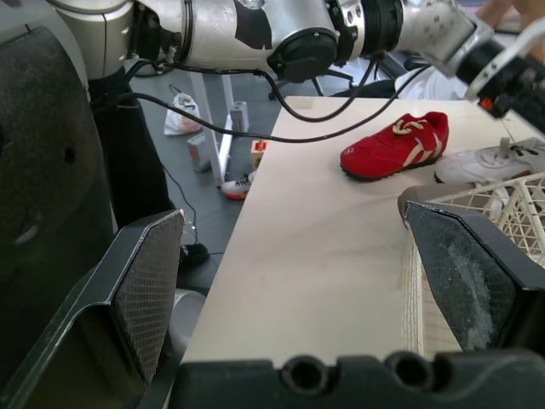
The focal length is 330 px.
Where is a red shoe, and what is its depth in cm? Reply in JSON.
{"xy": [413, 142], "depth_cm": 45.1}
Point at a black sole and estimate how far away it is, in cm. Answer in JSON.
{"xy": [351, 175], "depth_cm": 46.8}
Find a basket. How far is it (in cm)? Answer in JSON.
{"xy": [513, 204], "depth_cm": 24.5}
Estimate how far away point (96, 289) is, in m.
0.06
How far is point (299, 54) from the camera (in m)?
0.30
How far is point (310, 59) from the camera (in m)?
0.31
